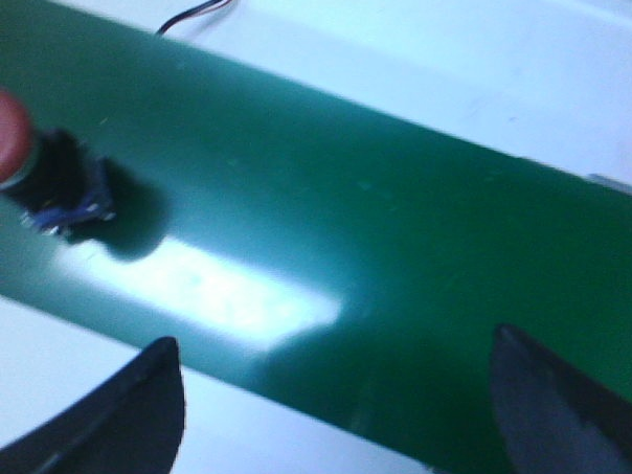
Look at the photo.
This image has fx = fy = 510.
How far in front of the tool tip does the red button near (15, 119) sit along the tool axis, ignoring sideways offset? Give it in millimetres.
about 78 millimetres
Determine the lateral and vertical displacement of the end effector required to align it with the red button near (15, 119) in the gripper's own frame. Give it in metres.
left 0.110 metres, then up 0.044 metres
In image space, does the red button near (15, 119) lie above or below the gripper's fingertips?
above
